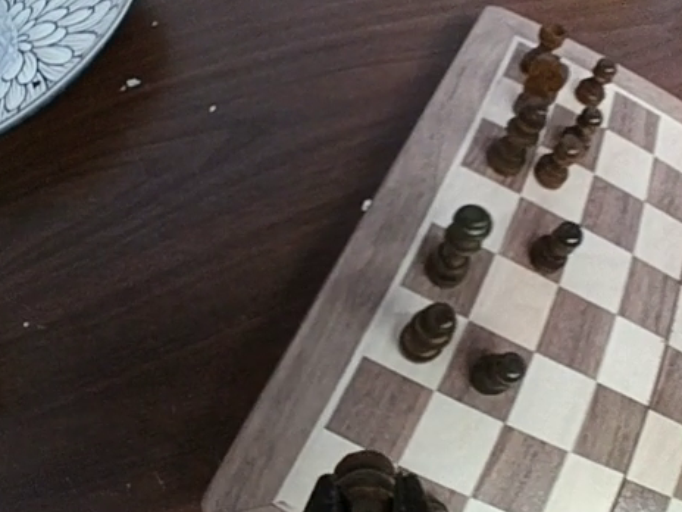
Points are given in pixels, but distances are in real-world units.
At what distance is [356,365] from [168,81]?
18.5cm

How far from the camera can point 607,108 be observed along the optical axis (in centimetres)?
22.4

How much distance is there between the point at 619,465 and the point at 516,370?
7.2 centimetres

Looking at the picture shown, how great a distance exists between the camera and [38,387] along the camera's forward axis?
0.195m

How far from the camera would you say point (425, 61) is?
0.260 meters

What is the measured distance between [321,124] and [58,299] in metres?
0.156

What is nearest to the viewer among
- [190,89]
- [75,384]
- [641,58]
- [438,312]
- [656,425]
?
[438,312]

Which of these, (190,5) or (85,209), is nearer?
(85,209)

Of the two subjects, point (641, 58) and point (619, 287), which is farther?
point (641, 58)

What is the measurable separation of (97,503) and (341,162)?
7.63 inches

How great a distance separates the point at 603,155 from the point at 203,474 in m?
0.232

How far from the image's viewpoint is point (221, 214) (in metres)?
0.226

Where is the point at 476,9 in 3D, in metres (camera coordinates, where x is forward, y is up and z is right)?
(0.278, 0.155, 0.085)

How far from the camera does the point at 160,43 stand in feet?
0.864

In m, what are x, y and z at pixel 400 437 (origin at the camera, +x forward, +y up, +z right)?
(0.170, -0.066, 0.021)

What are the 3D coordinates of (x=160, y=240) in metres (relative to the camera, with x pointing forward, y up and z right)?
(0.221, 0.007, -0.084)

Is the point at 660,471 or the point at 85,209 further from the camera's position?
the point at 85,209

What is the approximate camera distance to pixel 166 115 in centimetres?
24.5

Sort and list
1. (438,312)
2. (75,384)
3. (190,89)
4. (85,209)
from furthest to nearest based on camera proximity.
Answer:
(190,89)
(85,209)
(75,384)
(438,312)

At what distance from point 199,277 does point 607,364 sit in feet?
0.587

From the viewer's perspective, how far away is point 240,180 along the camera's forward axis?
0.232m

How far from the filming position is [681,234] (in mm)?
199

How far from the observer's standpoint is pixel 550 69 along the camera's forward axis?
0.188 meters
